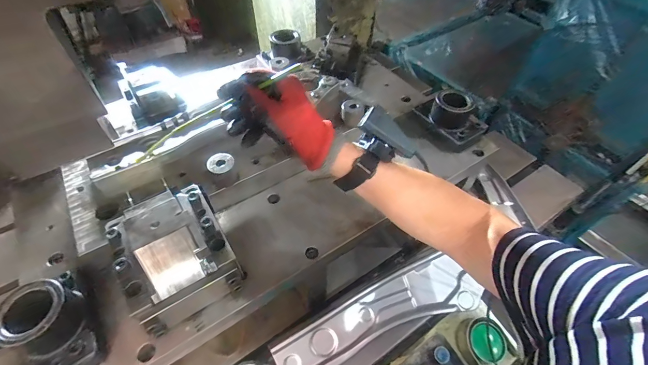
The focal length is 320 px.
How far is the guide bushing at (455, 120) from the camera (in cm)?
62.1
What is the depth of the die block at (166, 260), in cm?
41.8
